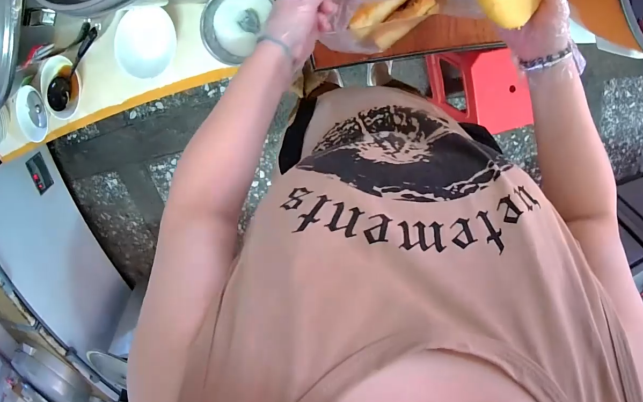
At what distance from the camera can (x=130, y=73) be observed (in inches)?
25.54

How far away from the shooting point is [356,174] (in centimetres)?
24.9

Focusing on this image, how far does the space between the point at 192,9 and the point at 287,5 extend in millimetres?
440

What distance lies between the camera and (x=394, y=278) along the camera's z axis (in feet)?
0.65

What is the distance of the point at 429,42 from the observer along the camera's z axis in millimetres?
529

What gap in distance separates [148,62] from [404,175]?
669 mm

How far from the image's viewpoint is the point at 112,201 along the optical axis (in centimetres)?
167.4

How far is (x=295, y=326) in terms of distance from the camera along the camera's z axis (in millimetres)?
181

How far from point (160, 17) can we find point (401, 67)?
1050 mm

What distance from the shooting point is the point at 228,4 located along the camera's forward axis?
56.5 cm

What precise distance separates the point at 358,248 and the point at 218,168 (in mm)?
178

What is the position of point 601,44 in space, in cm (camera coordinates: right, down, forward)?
(55.3, -30.3, 42.4)

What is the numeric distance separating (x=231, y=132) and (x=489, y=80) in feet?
2.68

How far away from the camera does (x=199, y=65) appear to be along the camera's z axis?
734 millimetres

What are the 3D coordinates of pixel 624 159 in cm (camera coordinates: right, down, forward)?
(199.3, -21.2, 148.9)

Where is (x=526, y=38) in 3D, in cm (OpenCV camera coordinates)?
(20.7, -16.4, 26.0)

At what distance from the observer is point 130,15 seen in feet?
1.82
